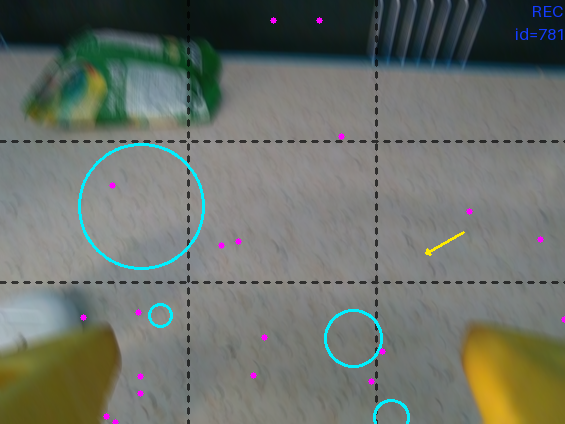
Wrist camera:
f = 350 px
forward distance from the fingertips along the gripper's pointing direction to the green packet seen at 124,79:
27.0 centimeters
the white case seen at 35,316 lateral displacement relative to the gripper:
12.8 centimeters left
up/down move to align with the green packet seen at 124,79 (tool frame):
4.4 centimeters up
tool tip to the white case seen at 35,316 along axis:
6.4 centimeters
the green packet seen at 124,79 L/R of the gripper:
Left
